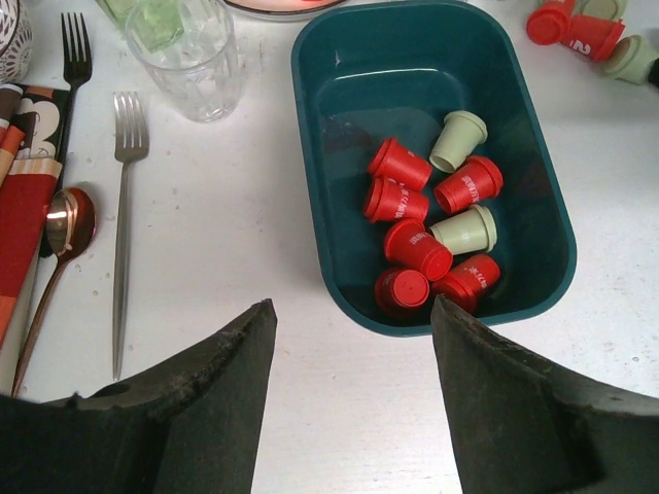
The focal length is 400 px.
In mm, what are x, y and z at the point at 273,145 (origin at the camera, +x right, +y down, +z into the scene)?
(-48, -86, 338)

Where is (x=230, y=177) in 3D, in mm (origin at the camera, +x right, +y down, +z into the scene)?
(-82, -58, 329)

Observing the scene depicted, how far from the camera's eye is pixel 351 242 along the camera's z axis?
31.5 cm

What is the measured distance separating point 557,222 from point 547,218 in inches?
0.41

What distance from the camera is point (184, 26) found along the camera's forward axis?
1.022 feet

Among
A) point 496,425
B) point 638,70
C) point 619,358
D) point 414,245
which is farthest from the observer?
point 638,70

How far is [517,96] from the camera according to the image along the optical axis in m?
0.29

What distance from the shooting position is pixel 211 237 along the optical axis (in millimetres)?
316

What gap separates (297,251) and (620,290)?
0.26 metres

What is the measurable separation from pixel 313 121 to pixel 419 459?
26.7 centimetres

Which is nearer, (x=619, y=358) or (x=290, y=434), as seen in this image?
(x=290, y=434)

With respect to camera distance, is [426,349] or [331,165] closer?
[426,349]

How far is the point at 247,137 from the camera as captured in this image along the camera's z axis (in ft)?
1.11

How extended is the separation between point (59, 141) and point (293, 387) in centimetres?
27.2

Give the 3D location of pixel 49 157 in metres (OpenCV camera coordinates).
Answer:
(-0.221, -0.072, 0.314)

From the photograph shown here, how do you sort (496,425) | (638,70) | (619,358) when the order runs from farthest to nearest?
(638,70) → (619,358) → (496,425)

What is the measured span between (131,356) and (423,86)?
0.32m

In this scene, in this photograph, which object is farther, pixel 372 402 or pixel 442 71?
pixel 442 71

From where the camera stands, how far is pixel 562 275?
0.25 meters

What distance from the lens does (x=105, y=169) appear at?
1.072 ft

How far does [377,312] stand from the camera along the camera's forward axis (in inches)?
11.75

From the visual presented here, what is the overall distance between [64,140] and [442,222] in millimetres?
311

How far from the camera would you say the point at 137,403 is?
0.222ft
